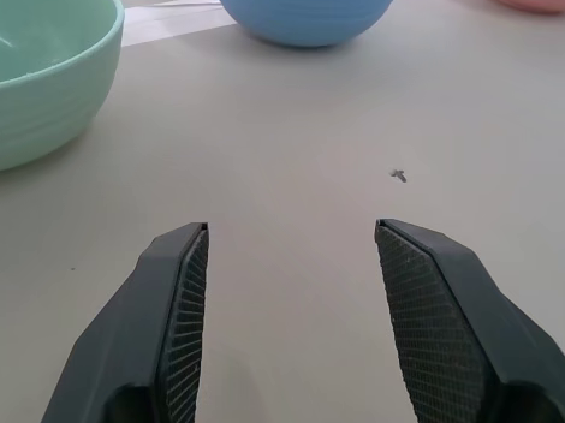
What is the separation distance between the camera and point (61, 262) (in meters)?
0.166

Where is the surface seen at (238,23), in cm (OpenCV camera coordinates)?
(-2.9, -12.5, 31.0)

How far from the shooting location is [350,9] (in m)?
0.281

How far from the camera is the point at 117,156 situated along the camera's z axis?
0.699ft

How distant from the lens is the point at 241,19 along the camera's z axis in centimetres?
30.3

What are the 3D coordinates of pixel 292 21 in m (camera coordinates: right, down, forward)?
(0.006, -0.116, 0.285)

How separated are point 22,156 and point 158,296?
0.152m

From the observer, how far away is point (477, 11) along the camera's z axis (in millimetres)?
413

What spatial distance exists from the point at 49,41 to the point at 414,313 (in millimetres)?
237

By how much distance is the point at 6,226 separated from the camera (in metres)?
0.174

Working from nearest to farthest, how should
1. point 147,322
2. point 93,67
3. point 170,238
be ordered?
point 147,322 → point 170,238 → point 93,67

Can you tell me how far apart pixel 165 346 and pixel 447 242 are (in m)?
0.051

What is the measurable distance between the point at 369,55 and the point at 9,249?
251 mm

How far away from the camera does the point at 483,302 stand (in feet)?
0.227

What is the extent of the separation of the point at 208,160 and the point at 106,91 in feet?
0.183

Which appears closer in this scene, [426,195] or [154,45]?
[426,195]

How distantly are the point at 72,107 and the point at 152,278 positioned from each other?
0.457 ft

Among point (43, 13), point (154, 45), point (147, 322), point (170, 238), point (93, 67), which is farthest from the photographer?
point (154, 45)

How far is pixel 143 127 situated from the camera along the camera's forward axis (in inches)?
9.14

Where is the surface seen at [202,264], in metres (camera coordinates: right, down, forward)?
(-0.016, 0.010, 0.092)

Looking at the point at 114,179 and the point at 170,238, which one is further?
the point at 114,179

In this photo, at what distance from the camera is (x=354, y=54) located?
1.051 ft
